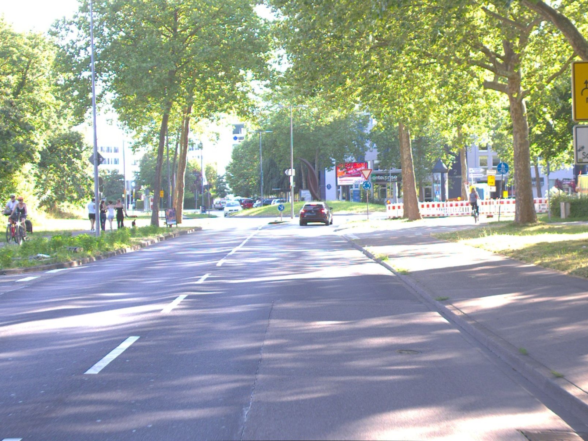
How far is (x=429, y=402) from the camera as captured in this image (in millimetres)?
9568

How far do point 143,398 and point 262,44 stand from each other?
54195 millimetres

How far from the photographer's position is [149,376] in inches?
420

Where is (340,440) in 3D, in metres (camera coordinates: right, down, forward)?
(0.29, 1.38, 7.91)

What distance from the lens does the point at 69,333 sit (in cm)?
1454

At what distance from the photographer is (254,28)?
62.2 metres

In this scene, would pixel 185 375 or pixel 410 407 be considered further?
pixel 185 375

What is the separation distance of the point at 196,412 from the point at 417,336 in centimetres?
566

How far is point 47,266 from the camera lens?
29387 millimetres

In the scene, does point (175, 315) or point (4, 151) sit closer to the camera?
point (175, 315)

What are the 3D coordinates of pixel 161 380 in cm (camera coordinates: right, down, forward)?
(-110, 132, 1045)

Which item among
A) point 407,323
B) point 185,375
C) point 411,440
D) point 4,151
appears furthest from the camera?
point 4,151

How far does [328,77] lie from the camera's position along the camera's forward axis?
46.2 m

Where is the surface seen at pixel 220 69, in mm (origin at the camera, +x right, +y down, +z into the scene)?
(-3672, -7513, 62977)

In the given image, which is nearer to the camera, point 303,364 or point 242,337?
point 303,364

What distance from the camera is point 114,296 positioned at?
66.5 feet

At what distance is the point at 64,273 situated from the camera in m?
27.1

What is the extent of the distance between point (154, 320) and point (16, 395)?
6.14m

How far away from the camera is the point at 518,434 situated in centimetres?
826

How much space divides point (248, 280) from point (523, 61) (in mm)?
25258

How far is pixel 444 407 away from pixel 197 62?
178 ft

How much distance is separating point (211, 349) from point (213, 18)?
164ft

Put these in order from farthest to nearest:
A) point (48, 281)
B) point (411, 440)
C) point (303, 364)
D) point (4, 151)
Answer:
point (4, 151)
point (48, 281)
point (303, 364)
point (411, 440)
